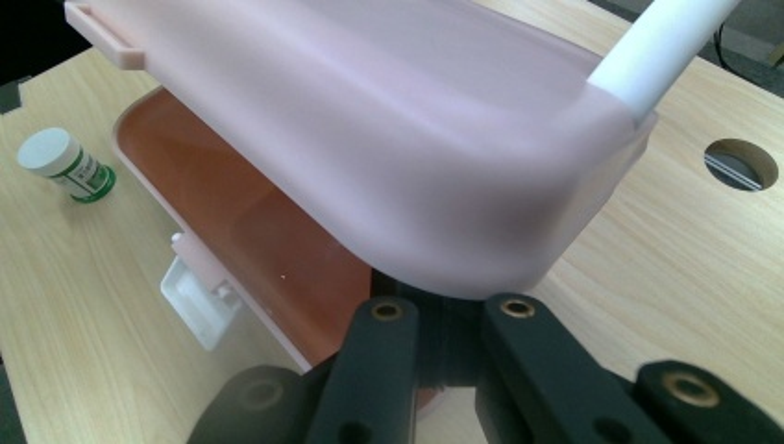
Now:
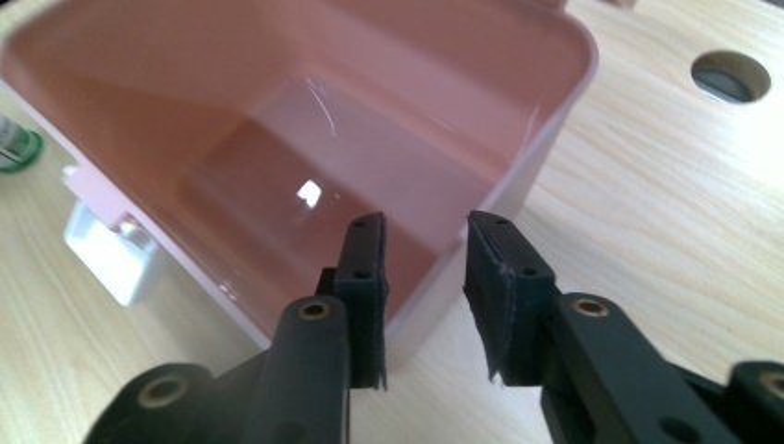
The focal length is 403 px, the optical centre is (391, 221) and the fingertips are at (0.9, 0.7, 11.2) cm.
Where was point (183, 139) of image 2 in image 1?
[241, 189]
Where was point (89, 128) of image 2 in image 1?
[172, 182]
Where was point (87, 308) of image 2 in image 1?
[146, 332]
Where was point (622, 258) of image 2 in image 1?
[631, 329]
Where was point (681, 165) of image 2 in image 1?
[691, 245]
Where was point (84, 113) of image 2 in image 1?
[169, 170]
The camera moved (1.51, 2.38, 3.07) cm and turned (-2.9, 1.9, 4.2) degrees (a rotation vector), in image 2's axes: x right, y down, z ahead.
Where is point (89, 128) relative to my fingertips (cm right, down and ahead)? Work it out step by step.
Match in image 1: (172, 182)
Lens distortion: small
Without the rotation = (172, 182) rotated by (2.9, -1.9, -4.2) degrees = (150, 177)
Disparity in x = 150 - 89 = 61 px
Pixels from centre = 150 - 391 = -241 px
Depth = (focal length * move right - pixels from centre * move ahead) / disparity = (403 * 1.51 - (-241) * 3.07) / 61 = (608.53 - (-739.87)) / 61 = 1348.4 / 61 = 22.1 cm
Right of the camera: about -16.7 cm
Down from the camera: about -5.2 cm
From the fingertips = (right, down, depth) - fingertips = (-16.7, -5.2, 22.1) - (0.9, 0.7, 11.2) = (-17.6, -5.9, 10.9) cm
Between the fingers? no
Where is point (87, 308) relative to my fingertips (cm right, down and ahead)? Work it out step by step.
Match in image 1: (146, 332)
Lens distortion: small
Without the rotation = (146, 332) rotated by (2.9, -1.9, -4.2) degrees = (139, 331)
Disparity in x = 139 - 87 = 52 px
Pixels from centre = 139 - 391 = -252 px
Depth = (focal length * move right - pixels from centre * move ahead) / disparity = (403 * 1.51 - (-252) * 3.07) / 52 = (608.53 - (-773.64)) / 52 = 1382.17 / 52 = 26.6 cm
Right of the camera: about -20.3 cm
Down from the camera: about 5.8 cm
From the fingertips = (right, down, depth) - fingertips = (-20.3, 5.8, 26.6) - (0.9, 0.7, 11.2) = (-21.2, 5.1, 15.4) cm
Between the fingers? no
